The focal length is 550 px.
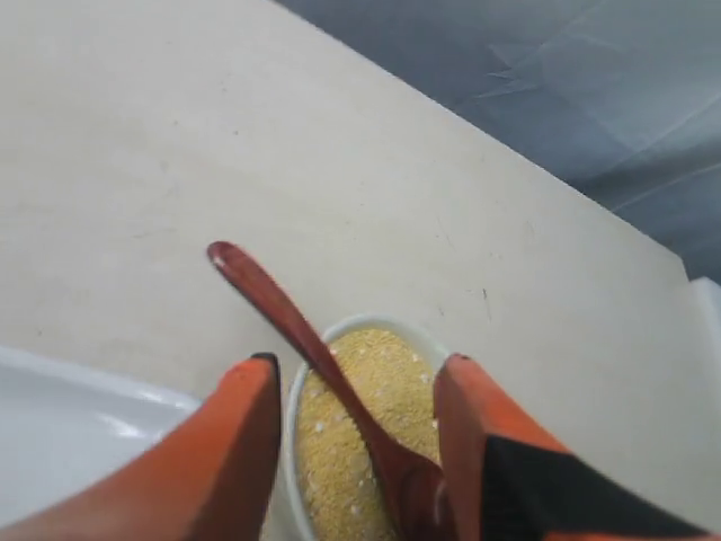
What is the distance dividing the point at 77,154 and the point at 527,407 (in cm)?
33.3

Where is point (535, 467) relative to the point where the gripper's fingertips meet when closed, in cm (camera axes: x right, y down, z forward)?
(2.2, -0.2, -4.4)

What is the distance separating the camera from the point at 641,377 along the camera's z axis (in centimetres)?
54.2

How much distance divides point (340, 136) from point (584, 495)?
33.5 cm

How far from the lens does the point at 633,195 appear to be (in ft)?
2.557

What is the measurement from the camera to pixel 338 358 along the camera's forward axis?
24.3 centimetres

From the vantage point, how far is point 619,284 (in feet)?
1.944

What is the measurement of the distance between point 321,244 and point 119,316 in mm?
128

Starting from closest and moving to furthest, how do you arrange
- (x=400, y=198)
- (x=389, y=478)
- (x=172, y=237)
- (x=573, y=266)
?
1. (x=389, y=478)
2. (x=172, y=237)
3. (x=400, y=198)
4. (x=573, y=266)

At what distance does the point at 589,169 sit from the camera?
28.97 inches

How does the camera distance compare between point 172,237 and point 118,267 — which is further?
point 172,237

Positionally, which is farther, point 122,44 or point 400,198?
point 400,198

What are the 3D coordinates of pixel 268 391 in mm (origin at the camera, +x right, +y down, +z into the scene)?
(-16, 26, 101)

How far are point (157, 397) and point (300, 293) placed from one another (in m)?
0.102

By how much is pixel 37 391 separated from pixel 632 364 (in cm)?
51.3

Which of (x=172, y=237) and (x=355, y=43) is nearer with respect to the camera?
(x=172, y=237)

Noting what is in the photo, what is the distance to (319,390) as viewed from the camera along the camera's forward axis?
0.751 feet

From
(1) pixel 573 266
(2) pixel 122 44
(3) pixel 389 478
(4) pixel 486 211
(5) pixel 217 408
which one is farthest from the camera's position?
(1) pixel 573 266

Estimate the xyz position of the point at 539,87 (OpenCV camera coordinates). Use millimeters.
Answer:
(200, -176, 620)

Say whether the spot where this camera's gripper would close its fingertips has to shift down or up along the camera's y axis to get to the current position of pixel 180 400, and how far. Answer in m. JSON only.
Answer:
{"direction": "down", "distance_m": 0.033}

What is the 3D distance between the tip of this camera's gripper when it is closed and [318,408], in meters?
0.113

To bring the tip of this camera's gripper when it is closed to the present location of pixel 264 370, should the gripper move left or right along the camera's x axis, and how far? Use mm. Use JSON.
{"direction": "left", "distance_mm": 19}

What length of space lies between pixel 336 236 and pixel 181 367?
131mm

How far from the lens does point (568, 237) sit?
0.560m

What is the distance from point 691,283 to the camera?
742mm

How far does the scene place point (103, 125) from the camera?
0.270 m

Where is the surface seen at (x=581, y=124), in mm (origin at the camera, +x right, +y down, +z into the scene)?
(266, -144, 666)
